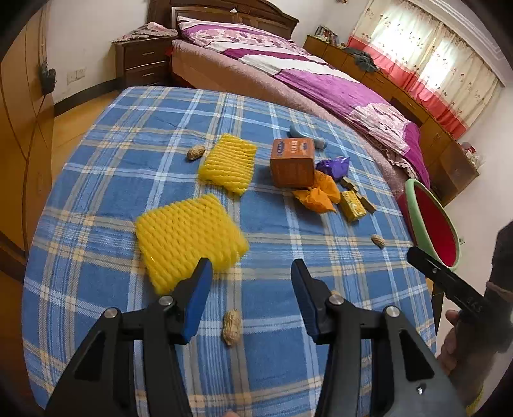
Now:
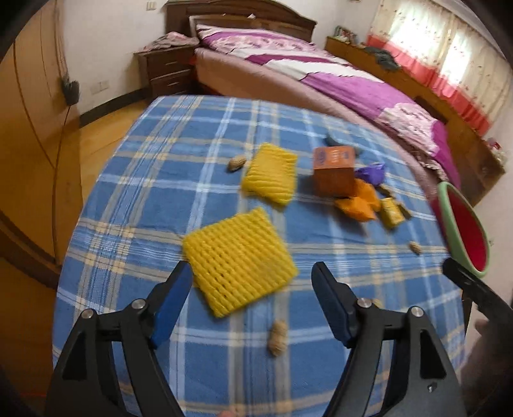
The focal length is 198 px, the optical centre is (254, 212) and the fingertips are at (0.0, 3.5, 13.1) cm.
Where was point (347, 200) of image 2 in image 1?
[305, 191]
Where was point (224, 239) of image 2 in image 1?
[176, 226]
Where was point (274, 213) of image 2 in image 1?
[229, 202]
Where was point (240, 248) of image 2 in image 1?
[191, 235]
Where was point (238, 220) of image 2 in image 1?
[190, 207]
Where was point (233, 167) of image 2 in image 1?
[192, 157]
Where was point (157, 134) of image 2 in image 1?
[123, 123]
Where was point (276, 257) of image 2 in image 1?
[228, 246]
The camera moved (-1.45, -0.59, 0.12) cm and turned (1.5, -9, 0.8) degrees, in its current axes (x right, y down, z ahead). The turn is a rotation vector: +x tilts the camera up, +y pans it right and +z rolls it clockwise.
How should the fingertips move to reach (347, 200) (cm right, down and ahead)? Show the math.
In image 1: (305, 191)
Lens distortion: small
With the camera's turn undone = (305, 191) rotated by (-1.5, 9, -0.8) degrees = (339, 194)
Shift in x = 339 - 347 = -8 px, too small to triangulate
Estimated depth ≈ 21.4 cm
Right of the camera ≈ 10.9 cm
Down from the camera ≈ -1.3 cm
From the fingertips = (right, down, depth) - fingertips = (10.9, -1.3, 21.4) - (0.0, 3.5, 13.1) = (10.9, -4.8, 8.3) cm
Would the fingertips close on that exact spot? no
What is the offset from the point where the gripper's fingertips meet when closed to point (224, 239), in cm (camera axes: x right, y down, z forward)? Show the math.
In image 1: (176, 226)
Lens distortion: too large to triangulate
Estimated depth ≈ 17.0 cm
Right of the camera = (x - centre x) · depth / focal length = (224 - 254) · 17.0 / 198 = -2.6 cm
Down from the camera = (y - centre y) · depth / focal length = (239 - 212) · 17.0 / 198 = 2.3 cm
From the fingertips = (right, down, depth) - fingertips = (-2.6, 2.3, 17.0) - (0.0, 3.5, 13.1) = (-2.6, -1.2, 3.9) cm
Would the fingertips close on that exact spot? no
